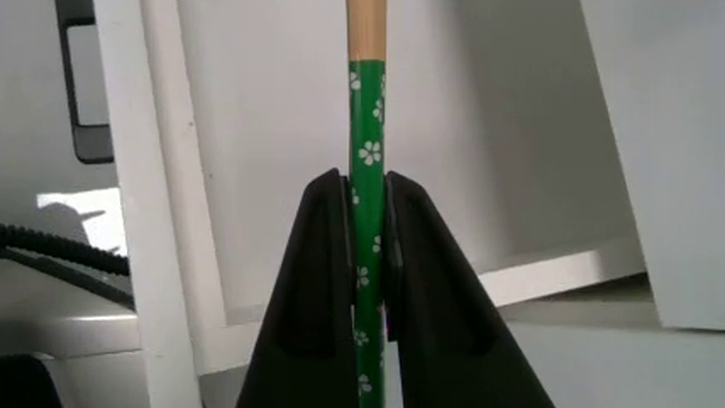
Estimate the distance between the camera and point (241, 153). (Unit: centimetres)
Looks like 37.6 cm.
From the camera, how far is point (595, 317)? (Unit: centimetres)
Depth: 29.2 cm.
From the camera, how far is point (178, 268)? (Unit: centimetres)
About 21.1 cm from the camera.
